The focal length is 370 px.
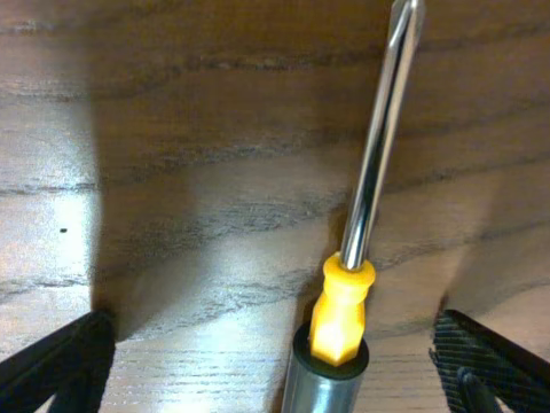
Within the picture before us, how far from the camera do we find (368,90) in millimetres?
67

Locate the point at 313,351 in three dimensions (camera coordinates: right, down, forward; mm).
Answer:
(9, 33, 84)

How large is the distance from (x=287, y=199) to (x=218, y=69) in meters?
0.029

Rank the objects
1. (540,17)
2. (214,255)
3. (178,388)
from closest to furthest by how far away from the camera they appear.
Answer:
1. (540,17)
2. (214,255)
3. (178,388)

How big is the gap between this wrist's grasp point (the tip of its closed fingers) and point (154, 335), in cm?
3.1

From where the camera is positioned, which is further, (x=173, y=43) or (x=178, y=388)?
(x=178, y=388)

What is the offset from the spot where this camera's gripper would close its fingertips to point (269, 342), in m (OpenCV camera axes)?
(0.000, 0.002, 0.005)

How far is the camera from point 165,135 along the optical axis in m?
0.071

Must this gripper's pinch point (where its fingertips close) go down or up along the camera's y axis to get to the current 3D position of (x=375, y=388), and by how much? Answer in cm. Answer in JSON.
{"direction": "down", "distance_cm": 2.0}

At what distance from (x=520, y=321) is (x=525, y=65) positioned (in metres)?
0.067

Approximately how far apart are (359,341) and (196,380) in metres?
0.053

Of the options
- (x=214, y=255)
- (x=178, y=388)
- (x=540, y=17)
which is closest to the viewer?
(x=540, y=17)

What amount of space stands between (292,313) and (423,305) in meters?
0.033

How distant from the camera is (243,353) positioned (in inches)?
4.04

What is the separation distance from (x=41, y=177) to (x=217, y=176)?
36 mm

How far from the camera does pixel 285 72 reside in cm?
6.5

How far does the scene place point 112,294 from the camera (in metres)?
0.091

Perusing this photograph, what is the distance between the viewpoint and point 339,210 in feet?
0.261

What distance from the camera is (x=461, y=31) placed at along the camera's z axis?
6.2cm

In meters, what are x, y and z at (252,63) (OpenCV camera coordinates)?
(-0.004, -0.025, 0.064)

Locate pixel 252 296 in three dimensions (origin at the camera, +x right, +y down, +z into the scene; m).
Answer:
(-0.006, 0.022, 0.092)

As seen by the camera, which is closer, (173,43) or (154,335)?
(173,43)

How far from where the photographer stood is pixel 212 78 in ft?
0.215

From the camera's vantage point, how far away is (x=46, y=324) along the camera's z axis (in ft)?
0.313

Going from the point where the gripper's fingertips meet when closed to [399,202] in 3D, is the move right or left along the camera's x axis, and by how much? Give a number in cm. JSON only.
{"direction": "right", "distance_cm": 2.8}

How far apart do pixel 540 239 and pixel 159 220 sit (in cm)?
8.5
